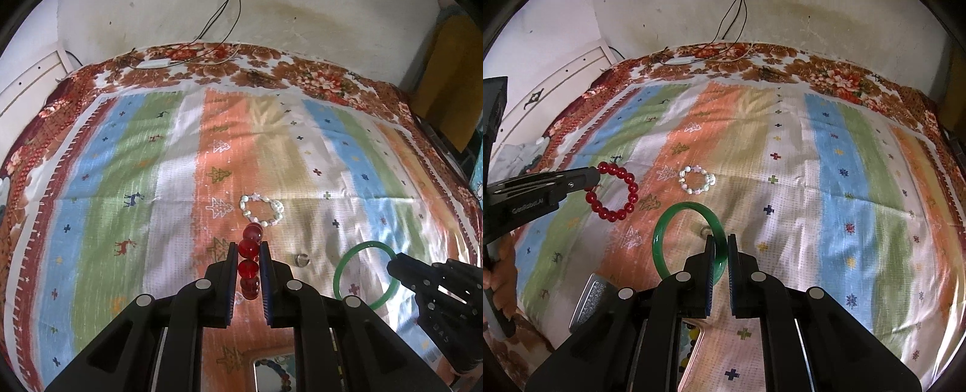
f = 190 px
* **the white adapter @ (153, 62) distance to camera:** 60.5cm
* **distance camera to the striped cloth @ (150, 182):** 30.2cm
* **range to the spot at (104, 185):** 28.7cm
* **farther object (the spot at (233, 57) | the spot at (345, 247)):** The spot at (233, 57)
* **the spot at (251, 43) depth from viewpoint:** 70.4cm
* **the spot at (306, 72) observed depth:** 69.4cm
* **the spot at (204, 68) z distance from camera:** 61.2cm
